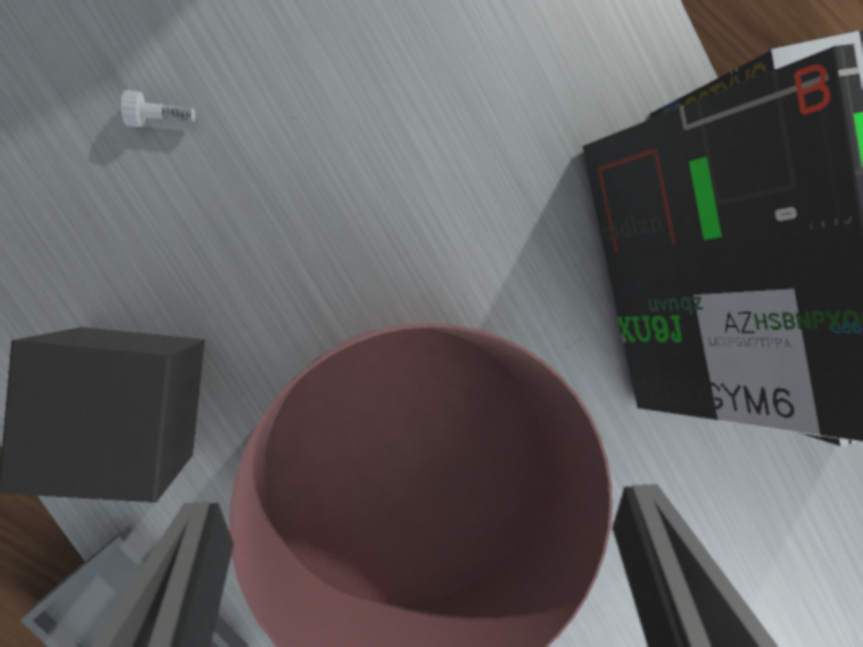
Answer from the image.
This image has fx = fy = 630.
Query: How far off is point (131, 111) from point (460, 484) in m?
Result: 0.184
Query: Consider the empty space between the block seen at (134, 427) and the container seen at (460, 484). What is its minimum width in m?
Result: 0.022
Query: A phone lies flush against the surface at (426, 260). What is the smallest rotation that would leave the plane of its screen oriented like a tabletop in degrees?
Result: 0
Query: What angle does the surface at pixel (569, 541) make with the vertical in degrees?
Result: 4
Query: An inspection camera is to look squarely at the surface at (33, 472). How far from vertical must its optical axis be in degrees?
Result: 0
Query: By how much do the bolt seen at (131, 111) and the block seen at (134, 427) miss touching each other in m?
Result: 0.074
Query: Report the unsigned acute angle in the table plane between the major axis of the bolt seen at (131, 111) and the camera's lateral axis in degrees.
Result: 4
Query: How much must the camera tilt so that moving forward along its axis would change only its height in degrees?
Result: 10
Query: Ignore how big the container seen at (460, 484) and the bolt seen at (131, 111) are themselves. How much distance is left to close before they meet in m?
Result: 0.095
